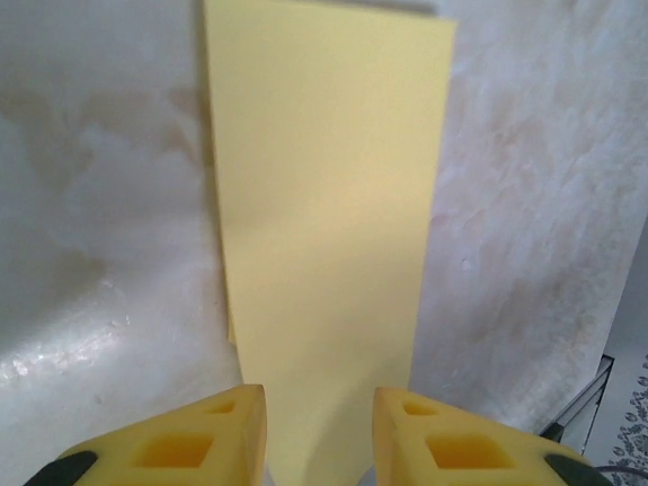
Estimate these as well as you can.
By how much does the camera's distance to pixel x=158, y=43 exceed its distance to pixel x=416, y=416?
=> 1.0 inches
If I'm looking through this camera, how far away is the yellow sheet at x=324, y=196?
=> 5.9 inches
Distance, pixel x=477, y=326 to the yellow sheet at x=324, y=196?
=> 6.6 inches
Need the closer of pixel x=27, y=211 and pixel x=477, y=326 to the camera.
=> pixel x=27, y=211
